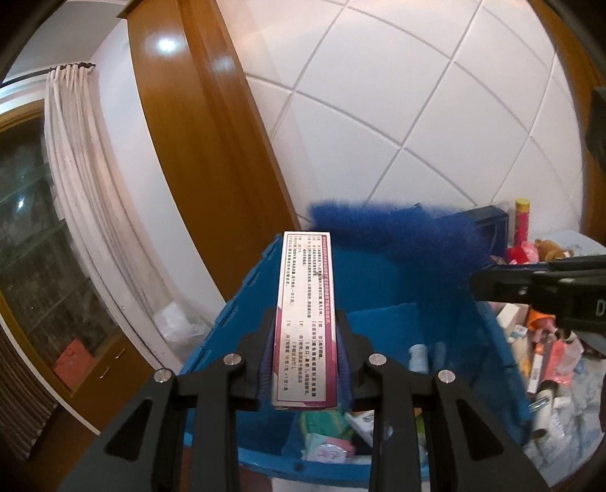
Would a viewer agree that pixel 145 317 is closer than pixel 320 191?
No

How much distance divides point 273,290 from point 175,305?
925 mm

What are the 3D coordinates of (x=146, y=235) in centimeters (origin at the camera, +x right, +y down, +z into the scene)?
(-93.3, -12.6, 116.3)

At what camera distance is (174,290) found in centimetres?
132.6

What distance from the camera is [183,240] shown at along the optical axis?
111.5 centimetres

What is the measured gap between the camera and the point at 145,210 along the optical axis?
3.544 feet

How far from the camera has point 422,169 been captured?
0.698 meters

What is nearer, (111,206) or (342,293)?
(342,293)

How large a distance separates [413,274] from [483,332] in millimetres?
446

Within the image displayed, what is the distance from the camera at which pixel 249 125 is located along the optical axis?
0.652 metres

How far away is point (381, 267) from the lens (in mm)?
640

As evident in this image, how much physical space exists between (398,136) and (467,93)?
343mm

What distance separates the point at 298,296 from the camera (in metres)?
0.115

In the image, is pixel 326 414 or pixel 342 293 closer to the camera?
pixel 326 414

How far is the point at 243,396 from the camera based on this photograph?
0.065 metres

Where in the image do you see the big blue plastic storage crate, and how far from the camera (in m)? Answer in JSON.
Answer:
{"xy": [383, 325], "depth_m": 0.628}

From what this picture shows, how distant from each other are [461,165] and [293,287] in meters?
0.855

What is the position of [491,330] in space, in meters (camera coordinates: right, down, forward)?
(0.197, 0.077, 0.174)
